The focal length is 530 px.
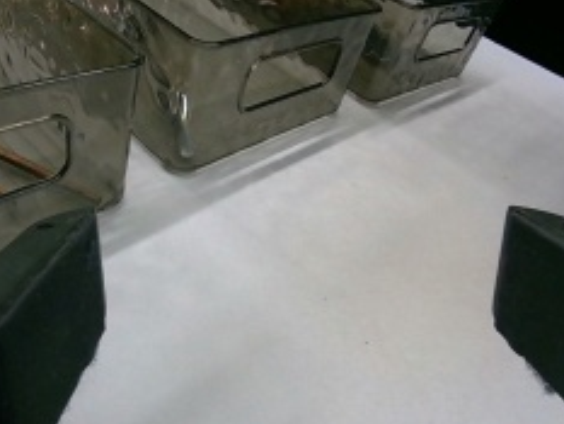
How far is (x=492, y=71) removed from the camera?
512 mm

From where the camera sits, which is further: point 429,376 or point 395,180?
point 395,180

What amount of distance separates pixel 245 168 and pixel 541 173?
0.226 meters

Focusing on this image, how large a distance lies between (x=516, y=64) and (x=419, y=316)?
0.403 meters

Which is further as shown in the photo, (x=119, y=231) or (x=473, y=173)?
(x=473, y=173)

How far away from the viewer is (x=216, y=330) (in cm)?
21.1

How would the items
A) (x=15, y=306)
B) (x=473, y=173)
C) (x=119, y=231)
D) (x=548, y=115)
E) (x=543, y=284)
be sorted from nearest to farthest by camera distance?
1. (x=15, y=306)
2. (x=543, y=284)
3. (x=119, y=231)
4. (x=473, y=173)
5. (x=548, y=115)

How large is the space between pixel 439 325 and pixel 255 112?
0.144 meters

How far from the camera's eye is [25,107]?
171mm

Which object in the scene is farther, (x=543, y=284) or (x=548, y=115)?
(x=548, y=115)

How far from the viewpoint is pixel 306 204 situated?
28.6cm

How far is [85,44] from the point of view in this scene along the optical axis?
0.223 meters

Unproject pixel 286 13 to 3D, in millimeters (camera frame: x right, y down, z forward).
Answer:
(3, -142, 371)

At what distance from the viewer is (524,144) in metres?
0.414

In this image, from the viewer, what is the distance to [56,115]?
0.183m

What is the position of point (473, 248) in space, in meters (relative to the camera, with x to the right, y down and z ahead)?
(0.106, 0.020, 0.298)

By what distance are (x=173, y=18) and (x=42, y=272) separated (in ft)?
1.242

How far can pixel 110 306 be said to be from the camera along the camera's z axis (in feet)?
0.673

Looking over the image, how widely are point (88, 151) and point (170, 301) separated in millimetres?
70

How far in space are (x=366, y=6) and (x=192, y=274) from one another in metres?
0.206

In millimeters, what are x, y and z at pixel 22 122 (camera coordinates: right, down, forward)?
(-88, -31, 174)

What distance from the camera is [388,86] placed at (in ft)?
1.268

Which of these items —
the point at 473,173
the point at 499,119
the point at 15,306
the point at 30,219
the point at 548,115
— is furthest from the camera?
the point at 548,115
